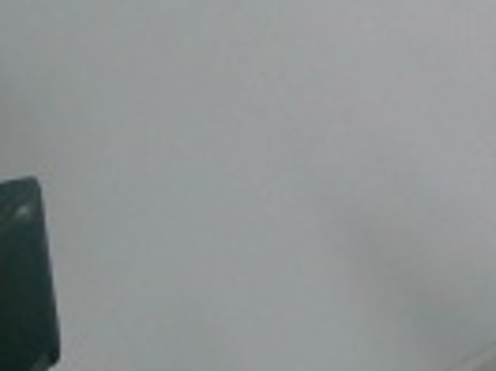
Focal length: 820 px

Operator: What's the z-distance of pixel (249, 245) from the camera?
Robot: 0.308 m
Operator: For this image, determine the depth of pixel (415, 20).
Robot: 0.362 m
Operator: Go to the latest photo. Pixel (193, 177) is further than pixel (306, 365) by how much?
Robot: 0.046 m
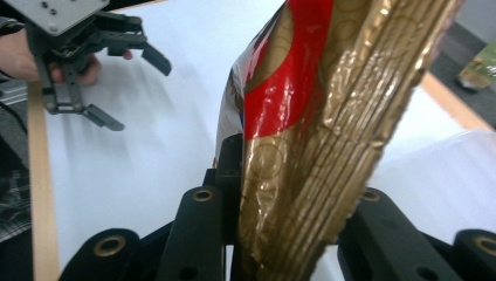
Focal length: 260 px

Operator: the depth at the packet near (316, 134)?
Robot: 0.057 m
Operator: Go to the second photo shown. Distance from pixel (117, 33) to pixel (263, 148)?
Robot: 0.289 m
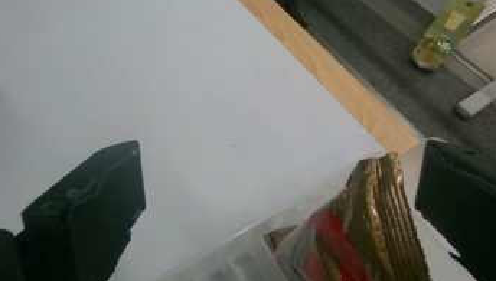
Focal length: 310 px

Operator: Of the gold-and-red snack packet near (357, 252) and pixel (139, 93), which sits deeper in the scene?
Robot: Pixel (139, 93)
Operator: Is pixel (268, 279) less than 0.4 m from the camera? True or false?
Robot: True
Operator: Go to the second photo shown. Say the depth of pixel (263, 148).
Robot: 0.068 m
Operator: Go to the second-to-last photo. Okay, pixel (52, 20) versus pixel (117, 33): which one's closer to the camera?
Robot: Pixel (52, 20)
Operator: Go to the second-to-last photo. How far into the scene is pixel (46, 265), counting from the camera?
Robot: 0.251 m
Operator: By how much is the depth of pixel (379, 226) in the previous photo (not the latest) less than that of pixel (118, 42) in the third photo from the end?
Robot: 0.306 m
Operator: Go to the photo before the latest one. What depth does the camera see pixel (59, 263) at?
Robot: 0.253 m
